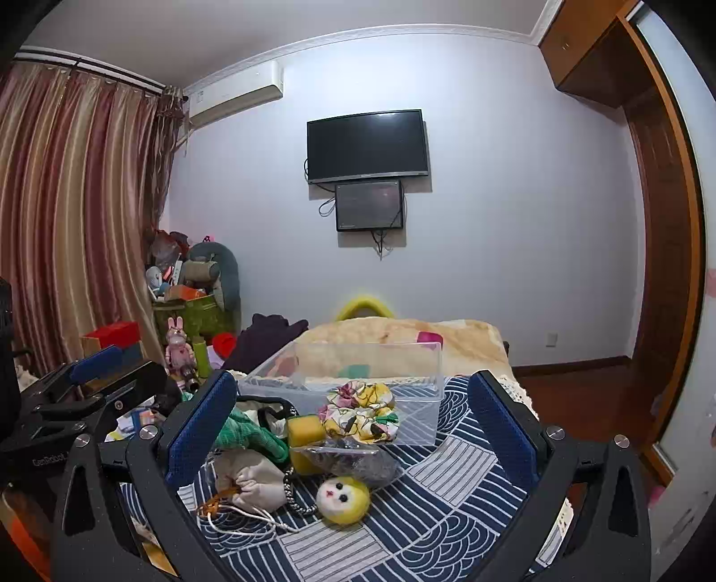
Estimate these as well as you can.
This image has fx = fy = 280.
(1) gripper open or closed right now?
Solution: open
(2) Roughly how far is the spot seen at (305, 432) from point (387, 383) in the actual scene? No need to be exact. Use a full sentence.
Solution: The Euclidean distance from the spot seen at (305, 432) to point (387, 383) measures 24 cm.
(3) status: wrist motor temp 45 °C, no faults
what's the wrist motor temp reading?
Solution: 45 °C
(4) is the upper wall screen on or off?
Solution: looks off, screen is dark
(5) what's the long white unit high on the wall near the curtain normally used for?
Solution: cooling or heating the room
